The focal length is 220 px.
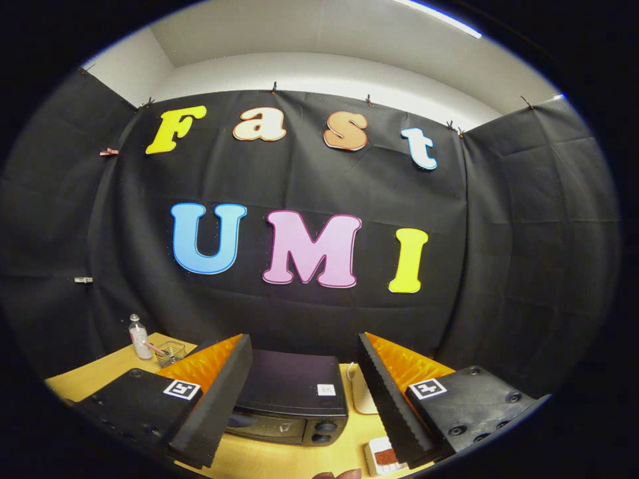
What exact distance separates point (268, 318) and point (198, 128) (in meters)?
1.011

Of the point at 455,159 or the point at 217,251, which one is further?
the point at 455,159

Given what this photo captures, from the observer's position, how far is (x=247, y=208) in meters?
0.785

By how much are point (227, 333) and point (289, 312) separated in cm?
27.4

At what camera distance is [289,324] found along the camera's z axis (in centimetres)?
76.3

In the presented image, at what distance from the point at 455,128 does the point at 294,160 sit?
44.00 inches

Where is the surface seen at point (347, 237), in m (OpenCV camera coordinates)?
(0.108, -0.008, 0.824)

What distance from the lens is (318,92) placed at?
916 mm

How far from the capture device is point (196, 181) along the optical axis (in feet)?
2.493

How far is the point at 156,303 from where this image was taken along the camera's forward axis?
677mm

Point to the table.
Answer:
[104, 375]

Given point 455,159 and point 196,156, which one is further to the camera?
point 455,159

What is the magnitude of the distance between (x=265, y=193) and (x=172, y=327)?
74.9cm

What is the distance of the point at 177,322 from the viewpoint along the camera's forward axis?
69.4 cm

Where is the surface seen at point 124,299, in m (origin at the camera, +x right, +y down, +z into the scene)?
(-0.832, 0.288, 0.615)

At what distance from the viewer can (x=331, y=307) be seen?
790 mm

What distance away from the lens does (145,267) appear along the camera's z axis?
673 millimetres
